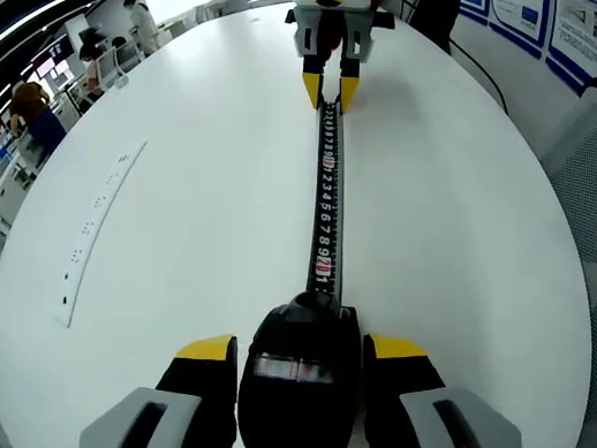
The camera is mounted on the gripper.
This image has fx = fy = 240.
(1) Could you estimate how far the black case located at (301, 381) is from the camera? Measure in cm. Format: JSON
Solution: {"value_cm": 7.1}
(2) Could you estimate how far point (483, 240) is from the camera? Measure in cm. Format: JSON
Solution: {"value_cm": 16.5}
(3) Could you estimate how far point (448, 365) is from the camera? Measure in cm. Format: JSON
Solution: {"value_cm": 12.4}
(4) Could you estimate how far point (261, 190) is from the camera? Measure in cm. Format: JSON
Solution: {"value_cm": 22.9}
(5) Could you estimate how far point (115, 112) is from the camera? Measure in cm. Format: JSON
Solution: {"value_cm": 48.4}
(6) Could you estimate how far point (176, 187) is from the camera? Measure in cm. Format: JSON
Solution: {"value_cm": 25.5}
